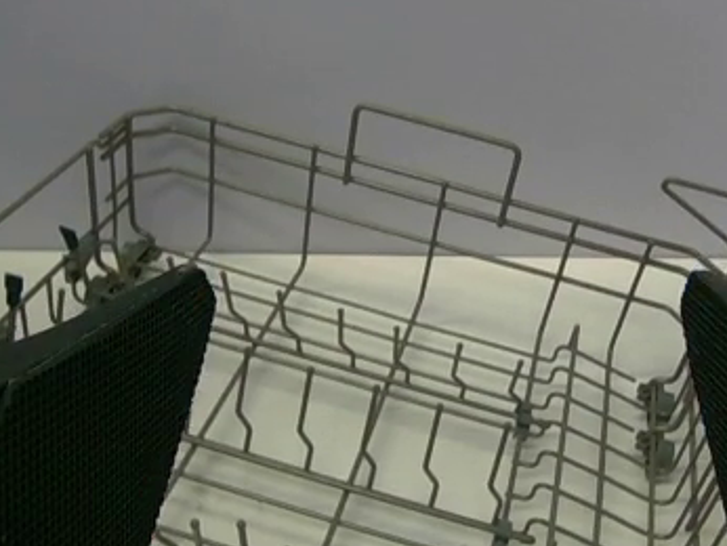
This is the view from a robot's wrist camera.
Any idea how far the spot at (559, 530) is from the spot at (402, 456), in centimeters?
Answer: 12.3 centimeters
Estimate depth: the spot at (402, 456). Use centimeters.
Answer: 61.9 centimeters
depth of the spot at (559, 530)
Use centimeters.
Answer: 57.8 centimeters
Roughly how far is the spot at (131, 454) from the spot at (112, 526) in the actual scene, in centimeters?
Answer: 1.0 centimeters
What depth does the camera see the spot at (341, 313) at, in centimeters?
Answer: 69.4 centimeters
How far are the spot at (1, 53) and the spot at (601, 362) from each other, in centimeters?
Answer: 53.5 centimeters
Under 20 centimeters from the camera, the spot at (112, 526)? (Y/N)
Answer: Y
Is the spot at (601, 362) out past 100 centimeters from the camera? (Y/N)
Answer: N
